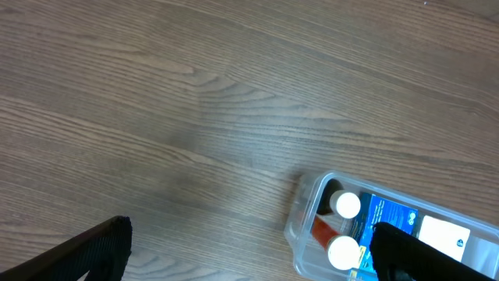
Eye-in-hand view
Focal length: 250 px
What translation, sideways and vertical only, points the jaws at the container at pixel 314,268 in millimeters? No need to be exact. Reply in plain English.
84 millimeters to the right and 223 millimeters down in the gripper's own frame.
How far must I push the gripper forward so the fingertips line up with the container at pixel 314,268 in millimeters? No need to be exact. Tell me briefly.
Something like 154 millimeters.
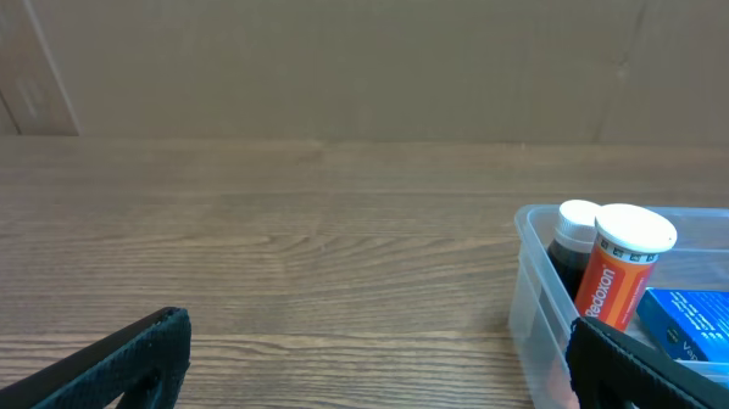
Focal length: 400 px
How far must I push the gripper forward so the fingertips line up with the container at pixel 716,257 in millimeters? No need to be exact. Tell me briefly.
Something like 168 millimeters.
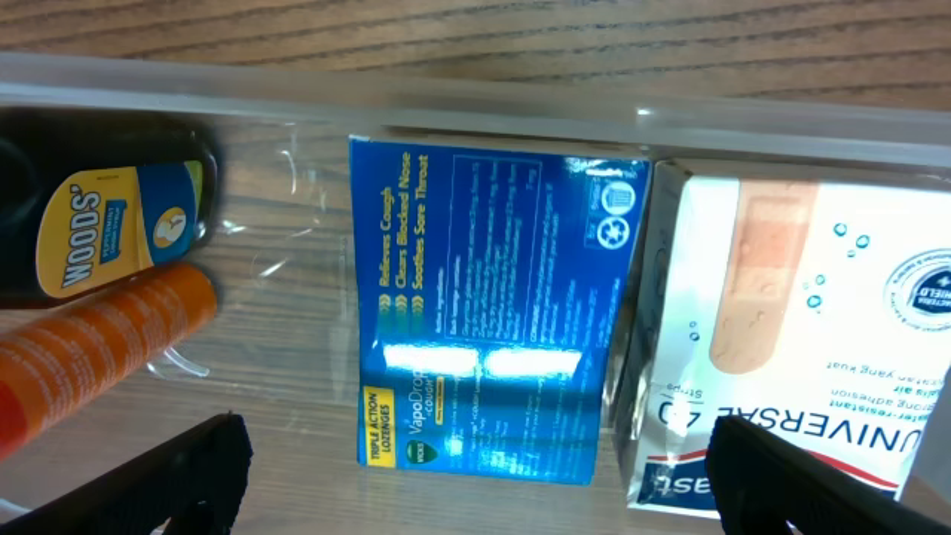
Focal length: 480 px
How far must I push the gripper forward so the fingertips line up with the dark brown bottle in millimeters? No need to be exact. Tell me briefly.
Something like 55 millimeters.
